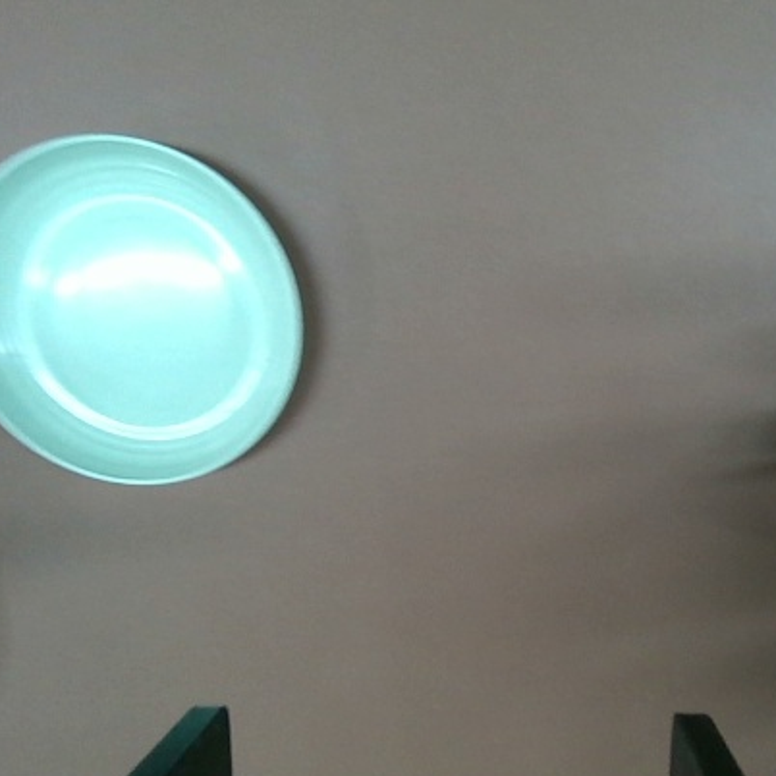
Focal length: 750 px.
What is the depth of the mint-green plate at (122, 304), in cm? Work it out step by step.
Actual size: about 19.9 cm
Edges: (3, 426), (238, 191)
Apparent size = sqrt((238 - 3)^2 + (426 - 191)^2) = 332 px
Depth = focal length * actual size / apparent size = 750 * 19.9 / 332 = 45.0 cm
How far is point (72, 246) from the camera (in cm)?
43.3
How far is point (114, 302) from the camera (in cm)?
44.4
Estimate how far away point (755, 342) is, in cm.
48.3
